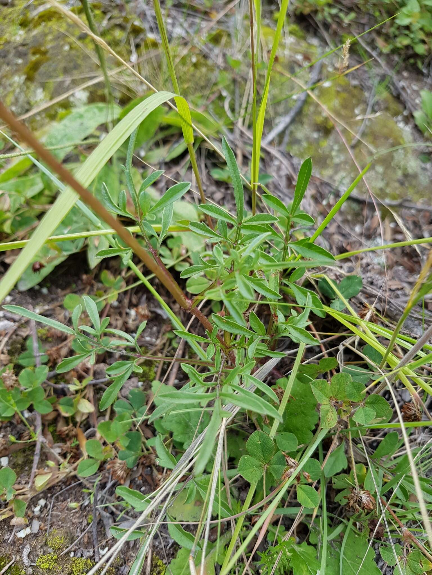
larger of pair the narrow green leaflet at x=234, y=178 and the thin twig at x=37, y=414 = thin twig
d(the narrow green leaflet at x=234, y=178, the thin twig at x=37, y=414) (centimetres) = 13.0
